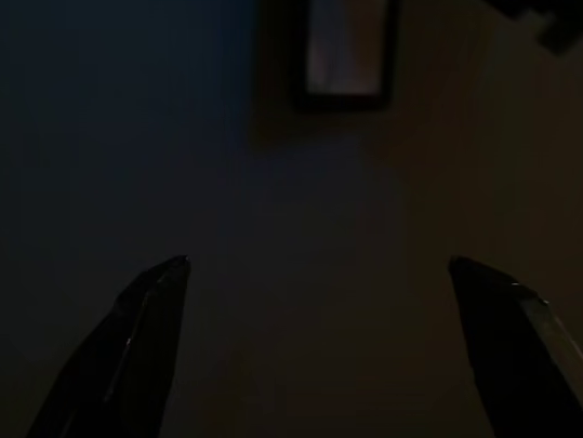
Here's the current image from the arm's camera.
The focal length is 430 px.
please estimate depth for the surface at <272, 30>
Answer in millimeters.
220mm
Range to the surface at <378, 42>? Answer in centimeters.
22.9cm
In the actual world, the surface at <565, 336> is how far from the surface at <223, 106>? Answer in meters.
0.189m
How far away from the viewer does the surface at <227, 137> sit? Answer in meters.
0.231m
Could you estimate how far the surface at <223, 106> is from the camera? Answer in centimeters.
22.4cm
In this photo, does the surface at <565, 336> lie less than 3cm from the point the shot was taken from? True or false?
false
